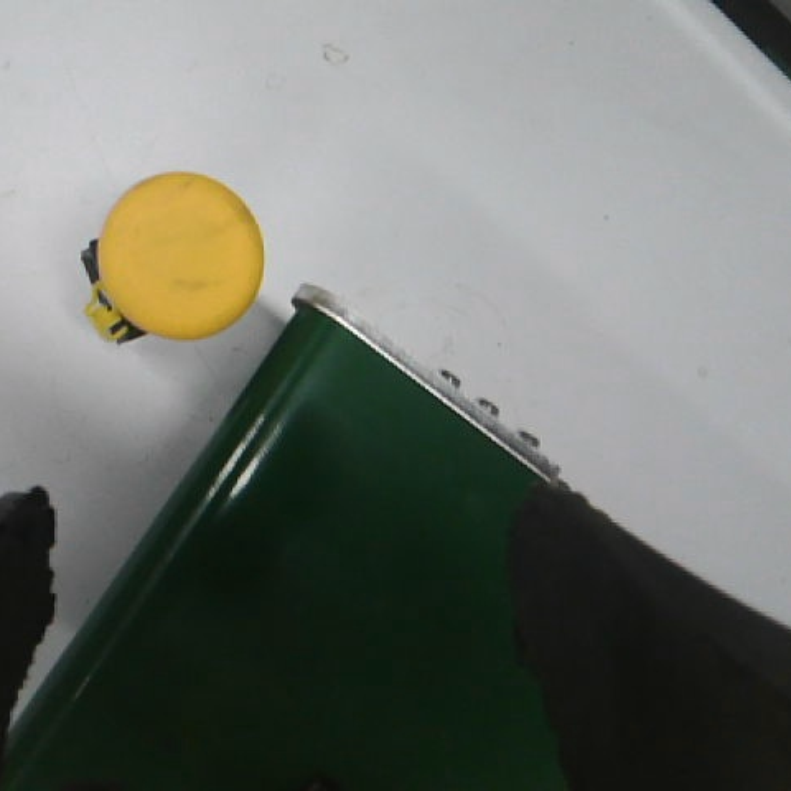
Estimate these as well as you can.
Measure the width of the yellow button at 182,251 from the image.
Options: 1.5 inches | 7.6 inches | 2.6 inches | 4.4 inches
1.5 inches

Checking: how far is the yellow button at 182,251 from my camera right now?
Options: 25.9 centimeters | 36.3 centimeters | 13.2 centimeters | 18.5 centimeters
18.5 centimeters

